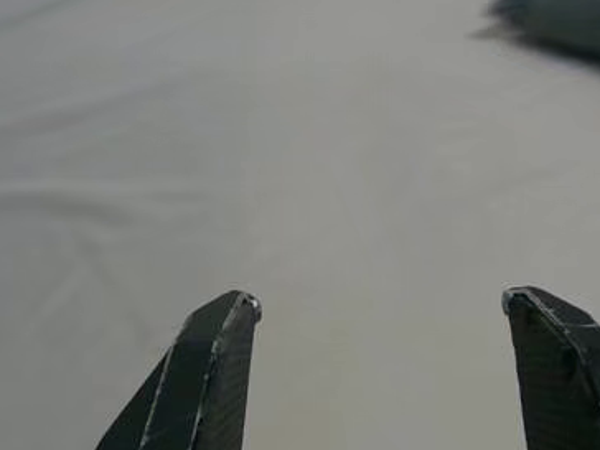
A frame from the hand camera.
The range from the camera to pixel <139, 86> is 74 cm.
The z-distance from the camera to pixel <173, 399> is 8 cm.
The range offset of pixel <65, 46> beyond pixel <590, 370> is 72 cm.
